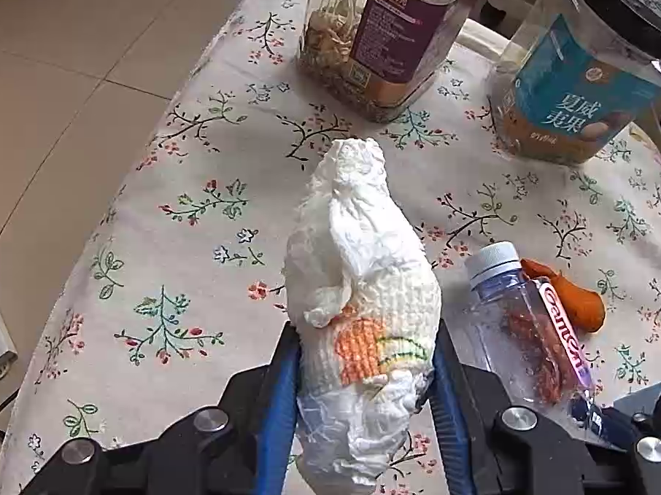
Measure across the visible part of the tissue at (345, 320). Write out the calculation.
Actual size ≈ 3.5 cm
Endpoints: (293, 324), (439, 315)
Size in pixels = √((439 - 293)² + (324 - 315)²) = 146 px
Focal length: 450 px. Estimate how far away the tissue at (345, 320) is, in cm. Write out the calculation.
Depth = focal length × actual size / size in pixels = 450 × 3.5 / 146 = 10.8 cm
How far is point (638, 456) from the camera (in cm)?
6.2
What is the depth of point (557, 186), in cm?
33.6
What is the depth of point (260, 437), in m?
0.073
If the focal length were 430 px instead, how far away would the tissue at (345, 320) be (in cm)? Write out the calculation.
Depth = focal length × actual size / size in pixels = 430 × 3.5 / 146 = 10.3 cm
